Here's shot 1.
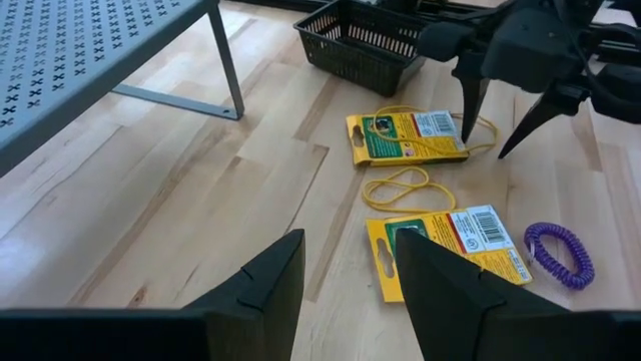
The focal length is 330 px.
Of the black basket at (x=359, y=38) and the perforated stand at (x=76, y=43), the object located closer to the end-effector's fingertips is the perforated stand.
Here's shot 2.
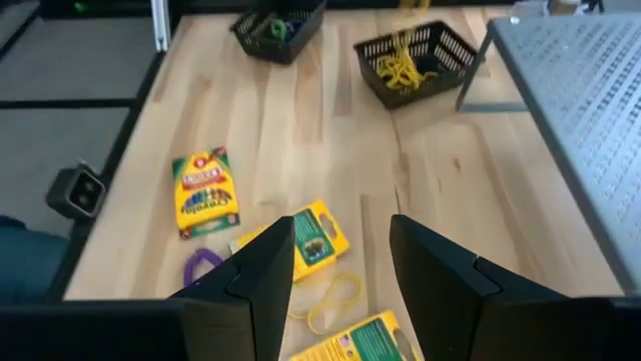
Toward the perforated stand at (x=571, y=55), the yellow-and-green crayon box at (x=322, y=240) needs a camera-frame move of 247 millimetres to the right, 189 millimetres up and 35 millimetres back.
